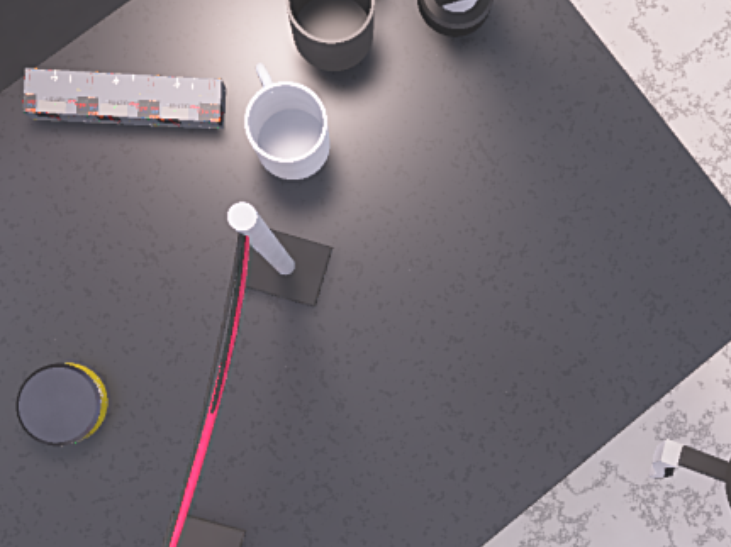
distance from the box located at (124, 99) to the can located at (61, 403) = 32.5 centimetres
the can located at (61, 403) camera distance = 102.0 centimetres
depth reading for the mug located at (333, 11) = 108.7 centimetres
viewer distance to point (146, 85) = 104.6 centimetres
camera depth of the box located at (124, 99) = 104.4 centimetres
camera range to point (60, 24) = 143.9 centimetres
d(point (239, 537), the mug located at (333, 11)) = 58.3 centimetres
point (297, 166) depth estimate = 100.6 centimetres
